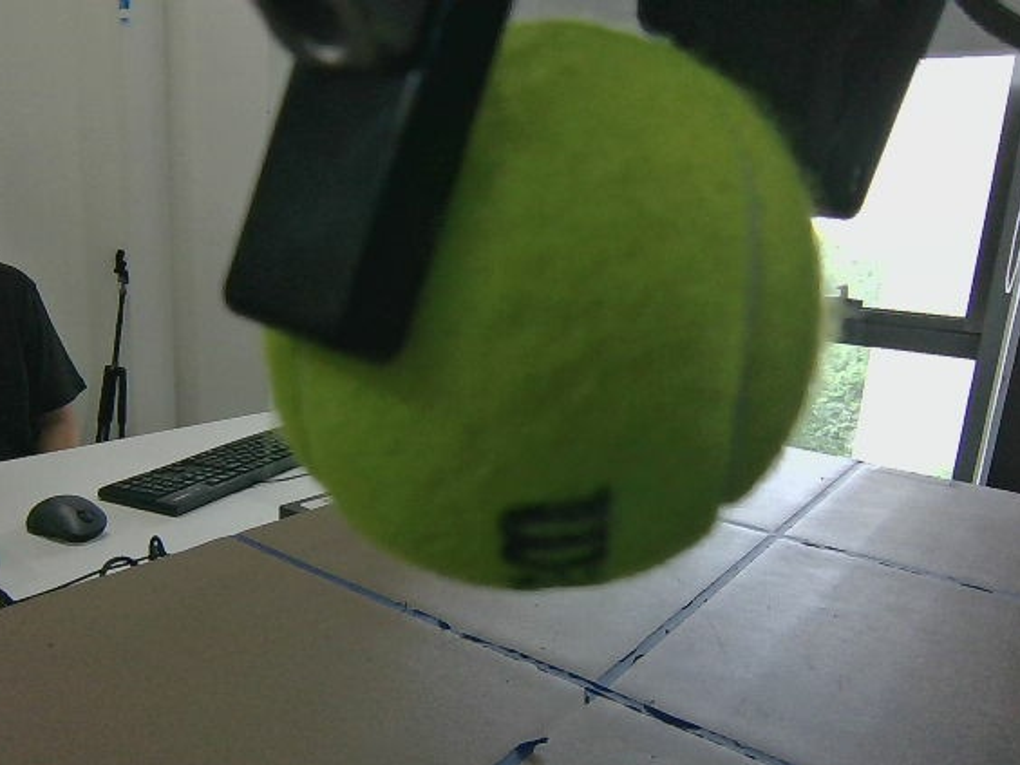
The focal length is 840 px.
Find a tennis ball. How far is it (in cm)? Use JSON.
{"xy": [597, 378], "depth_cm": 9.1}
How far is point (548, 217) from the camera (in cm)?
9.0
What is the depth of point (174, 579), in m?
0.714
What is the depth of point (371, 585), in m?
0.726
